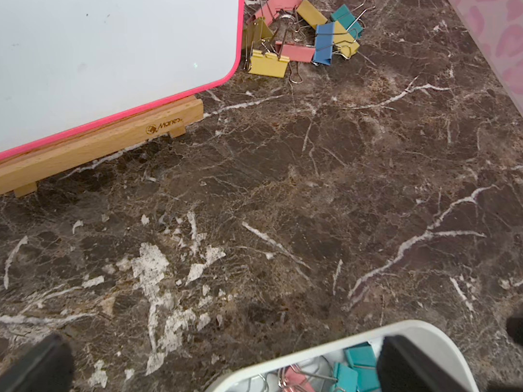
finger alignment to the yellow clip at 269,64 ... Right by 57 mm, up by 9 mm
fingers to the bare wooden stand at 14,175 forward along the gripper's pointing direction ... 160 mm
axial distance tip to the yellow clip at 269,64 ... 367 mm
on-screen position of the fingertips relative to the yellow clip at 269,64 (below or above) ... Below
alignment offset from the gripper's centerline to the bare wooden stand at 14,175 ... Left by 163 mm, down by 31 mm
